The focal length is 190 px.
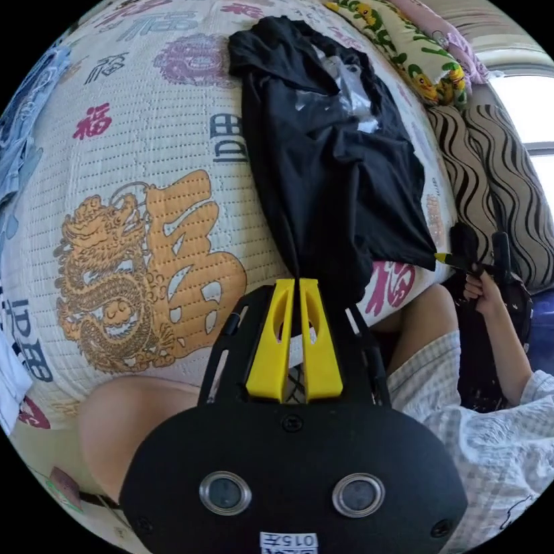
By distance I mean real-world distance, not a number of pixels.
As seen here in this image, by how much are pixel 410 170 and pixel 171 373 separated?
67.6 cm

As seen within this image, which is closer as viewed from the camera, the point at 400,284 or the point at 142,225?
the point at 142,225

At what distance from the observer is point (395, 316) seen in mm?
579

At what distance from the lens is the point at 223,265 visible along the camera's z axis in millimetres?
214

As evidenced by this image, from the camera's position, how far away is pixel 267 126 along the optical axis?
0.673 ft

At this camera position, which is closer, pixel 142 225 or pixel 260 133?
pixel 142 225

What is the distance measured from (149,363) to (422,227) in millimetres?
616

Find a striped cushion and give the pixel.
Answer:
(502,175)

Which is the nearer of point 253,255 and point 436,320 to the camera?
point 253,255

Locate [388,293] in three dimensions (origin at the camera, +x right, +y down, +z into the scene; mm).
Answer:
(251, 38, 376)

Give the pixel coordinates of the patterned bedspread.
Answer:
(134, 168)

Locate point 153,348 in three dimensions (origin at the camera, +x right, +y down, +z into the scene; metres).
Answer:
(-0.139, 0.078, 0.177)

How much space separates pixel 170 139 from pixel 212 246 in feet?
0.486

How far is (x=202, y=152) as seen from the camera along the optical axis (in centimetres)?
19.3

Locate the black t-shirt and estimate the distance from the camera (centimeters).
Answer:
(321, 168), 25.6 centimeters

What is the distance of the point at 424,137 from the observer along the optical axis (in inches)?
22.31

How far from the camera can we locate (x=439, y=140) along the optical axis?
2.336ft

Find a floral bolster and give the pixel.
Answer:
[408, 55]

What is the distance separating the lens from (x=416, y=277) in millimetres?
434

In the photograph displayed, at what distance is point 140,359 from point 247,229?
196 mm

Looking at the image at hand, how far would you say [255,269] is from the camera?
232mm
